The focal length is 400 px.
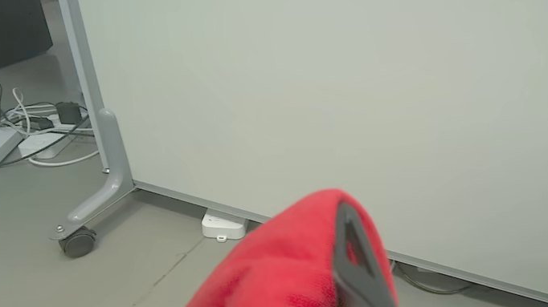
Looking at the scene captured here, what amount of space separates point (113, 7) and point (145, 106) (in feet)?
0.573

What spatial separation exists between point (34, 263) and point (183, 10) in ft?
1.875

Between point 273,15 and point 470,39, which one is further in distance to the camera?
point 273,15

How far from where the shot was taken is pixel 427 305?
0.683 meters

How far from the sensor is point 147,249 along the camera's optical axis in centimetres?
84.0

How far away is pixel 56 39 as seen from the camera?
2.106m

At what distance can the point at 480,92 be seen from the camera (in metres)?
0.509

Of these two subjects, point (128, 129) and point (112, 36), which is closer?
point (112, 36)

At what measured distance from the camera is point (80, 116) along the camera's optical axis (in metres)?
1.332

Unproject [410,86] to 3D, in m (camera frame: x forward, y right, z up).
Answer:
(0.550, 0.193, 0.097)

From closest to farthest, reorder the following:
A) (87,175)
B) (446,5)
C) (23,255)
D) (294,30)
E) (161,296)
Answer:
(446,5)
(294,30)
(161,296)
(23,255)
(87,175)

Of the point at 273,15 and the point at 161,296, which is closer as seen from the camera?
the point at 273,15

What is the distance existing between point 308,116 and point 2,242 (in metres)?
0.703

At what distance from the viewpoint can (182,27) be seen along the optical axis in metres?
0.680

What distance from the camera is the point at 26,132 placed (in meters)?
1.254

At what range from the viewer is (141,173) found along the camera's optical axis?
0.907 m

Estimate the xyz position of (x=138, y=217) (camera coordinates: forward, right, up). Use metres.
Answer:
(0.937, -0.307, -0.149)

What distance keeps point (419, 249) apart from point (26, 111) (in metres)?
1.293

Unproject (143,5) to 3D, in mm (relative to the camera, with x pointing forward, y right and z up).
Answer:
(695, -208, 238)

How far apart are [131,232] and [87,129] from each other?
53.4 centimetres

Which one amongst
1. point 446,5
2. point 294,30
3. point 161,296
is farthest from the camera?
point 161,296

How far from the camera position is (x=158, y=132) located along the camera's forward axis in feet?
2.689

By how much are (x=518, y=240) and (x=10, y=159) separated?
4.128ft
